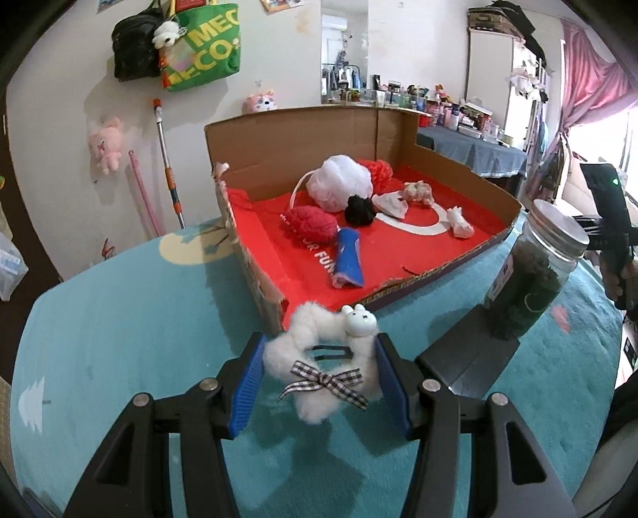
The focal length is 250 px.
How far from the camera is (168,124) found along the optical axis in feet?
2.61

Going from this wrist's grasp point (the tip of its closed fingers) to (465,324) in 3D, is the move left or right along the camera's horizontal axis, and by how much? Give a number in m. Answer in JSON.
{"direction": "right", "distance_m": 0.085}

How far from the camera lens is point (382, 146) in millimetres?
398

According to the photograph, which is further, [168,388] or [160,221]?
[160,221]

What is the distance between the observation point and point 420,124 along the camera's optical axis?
93.7cm

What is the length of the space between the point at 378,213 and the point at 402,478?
31.2 centimetres

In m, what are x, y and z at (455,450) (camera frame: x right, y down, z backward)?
(0.036, 0.046, -0.045)

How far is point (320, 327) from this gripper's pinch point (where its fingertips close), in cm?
1.4

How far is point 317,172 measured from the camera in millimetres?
307

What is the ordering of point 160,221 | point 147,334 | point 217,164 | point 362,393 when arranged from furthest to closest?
point 160,221 → point 217,164 → point 147,334 → point 362,393

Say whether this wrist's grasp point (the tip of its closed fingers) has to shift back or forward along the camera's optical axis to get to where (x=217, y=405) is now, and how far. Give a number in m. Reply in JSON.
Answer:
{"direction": "back", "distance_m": 0.062}

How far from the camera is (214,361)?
0.17 metres

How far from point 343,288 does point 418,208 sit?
0.707 feet

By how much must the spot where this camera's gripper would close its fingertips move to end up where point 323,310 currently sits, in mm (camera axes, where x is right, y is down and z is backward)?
(3, -17, 4)

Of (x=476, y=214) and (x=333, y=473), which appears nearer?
(x=333, y=473)

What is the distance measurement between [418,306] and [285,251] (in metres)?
0.15

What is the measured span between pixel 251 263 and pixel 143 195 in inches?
45.20

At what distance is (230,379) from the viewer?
0.261 feet

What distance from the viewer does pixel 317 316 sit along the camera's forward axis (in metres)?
0.12

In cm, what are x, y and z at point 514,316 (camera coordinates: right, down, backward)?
(15.9, 3.2, -15.0)

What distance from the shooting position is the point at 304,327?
4.69 inches

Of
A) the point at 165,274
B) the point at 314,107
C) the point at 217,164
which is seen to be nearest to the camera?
the point at 165,274

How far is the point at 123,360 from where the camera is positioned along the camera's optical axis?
16.5cm

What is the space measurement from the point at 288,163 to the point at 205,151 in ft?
3.00

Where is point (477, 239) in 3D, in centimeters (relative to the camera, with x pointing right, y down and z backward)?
(22.5, -5.3, -29.4)

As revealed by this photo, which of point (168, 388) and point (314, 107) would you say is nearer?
point (168, 388)

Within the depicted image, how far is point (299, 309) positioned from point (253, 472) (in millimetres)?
113
